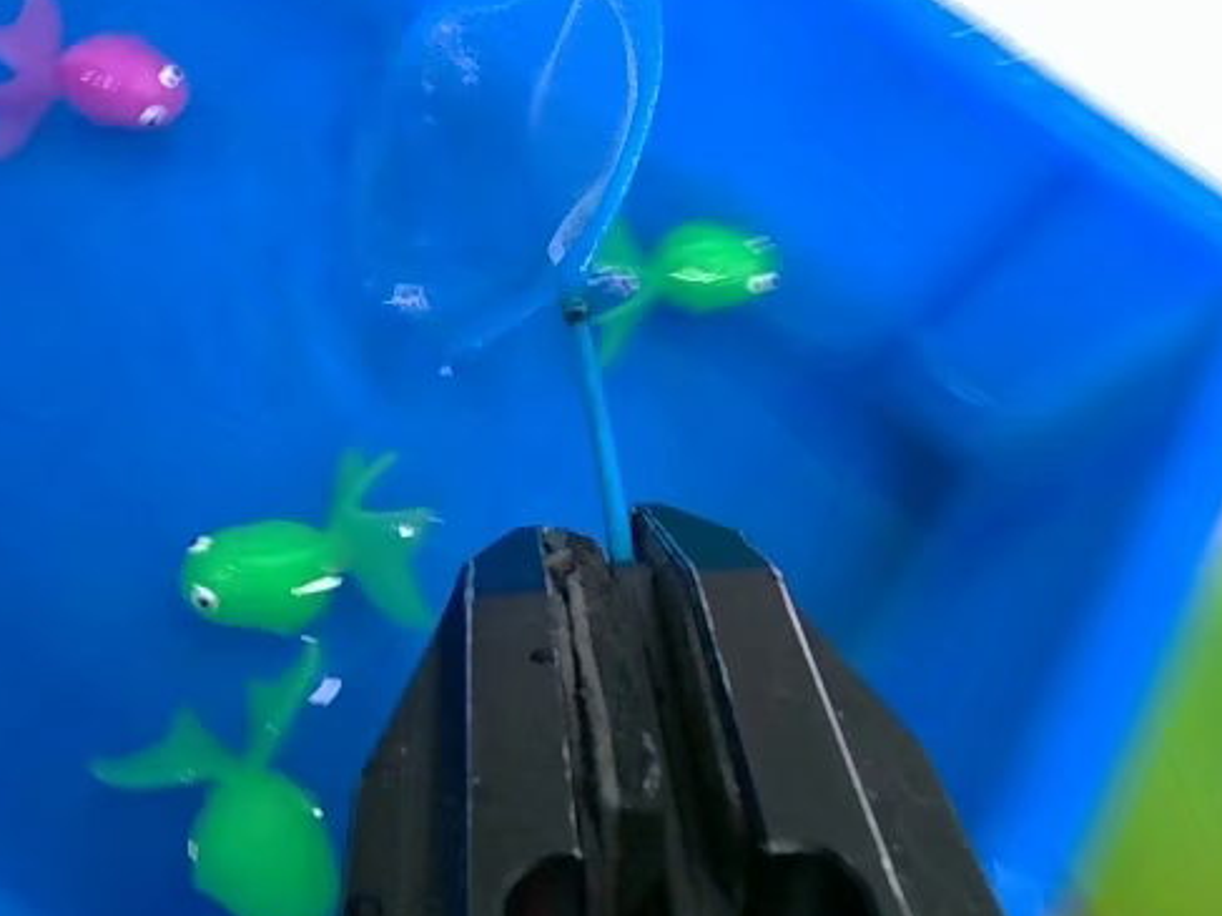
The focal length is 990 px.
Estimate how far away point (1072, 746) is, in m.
0.109
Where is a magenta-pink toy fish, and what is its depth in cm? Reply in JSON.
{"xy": [116, 81], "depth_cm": 18.4}
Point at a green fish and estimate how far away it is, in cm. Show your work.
Pixel: (267, 575)
Edges: (189, 549), (425, 536)
Size in the image = sqrt((425 - 189)^2 + (549 - 536)^2) = 236 px
Physical size ≈ 3.8 cm
Distance = focal length * physical size / size in the image = 990 * 3.8 / 236 = 15.9 cm
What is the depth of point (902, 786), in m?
0.061
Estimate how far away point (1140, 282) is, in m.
0.159
